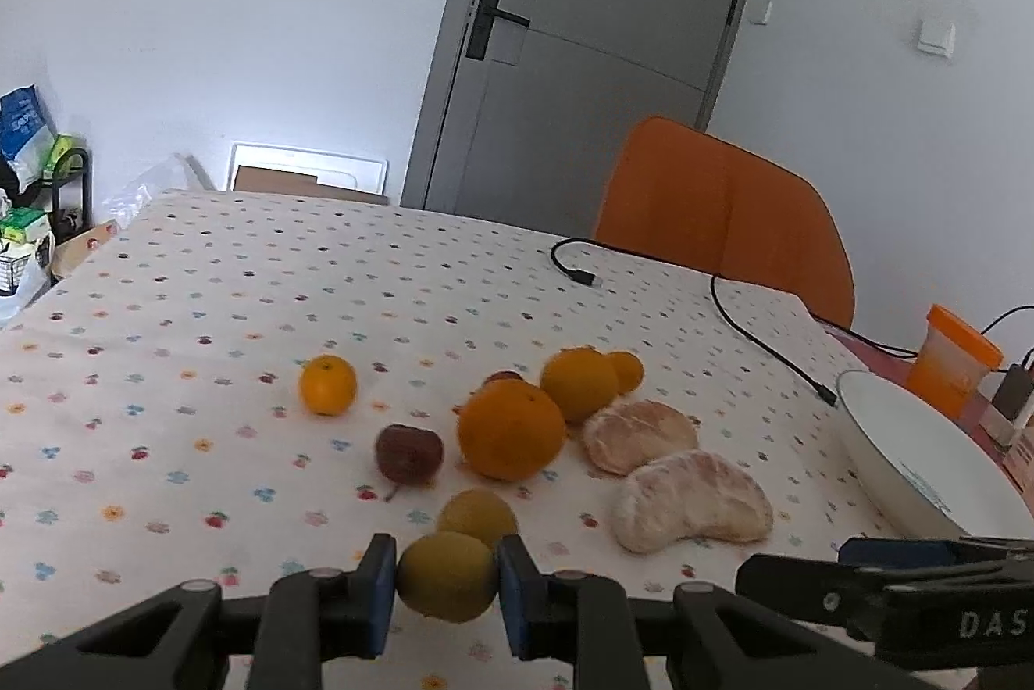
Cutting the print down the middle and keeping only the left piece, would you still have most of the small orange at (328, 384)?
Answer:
yes
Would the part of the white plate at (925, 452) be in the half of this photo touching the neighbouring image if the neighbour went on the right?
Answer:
yes
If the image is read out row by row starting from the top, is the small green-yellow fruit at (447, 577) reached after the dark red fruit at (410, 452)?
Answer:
yes
